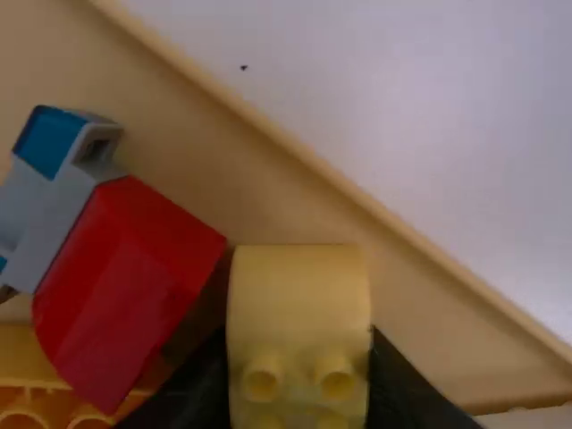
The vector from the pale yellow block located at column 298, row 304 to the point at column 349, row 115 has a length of 4.7 cm.
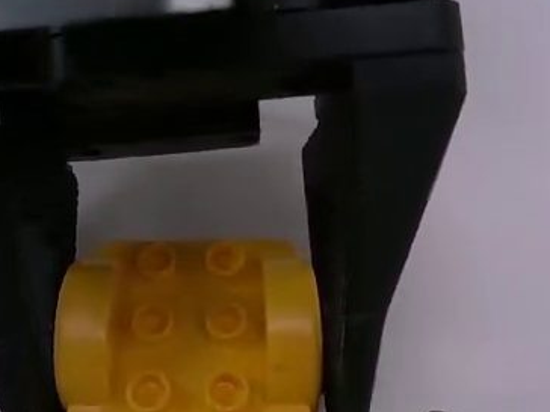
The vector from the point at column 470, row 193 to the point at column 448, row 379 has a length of 6.1 cm.
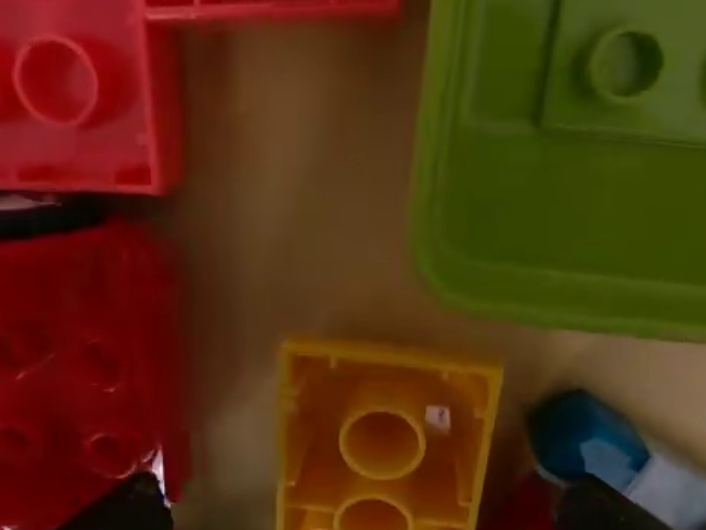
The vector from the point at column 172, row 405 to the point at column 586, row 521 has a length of 7.0 cm.
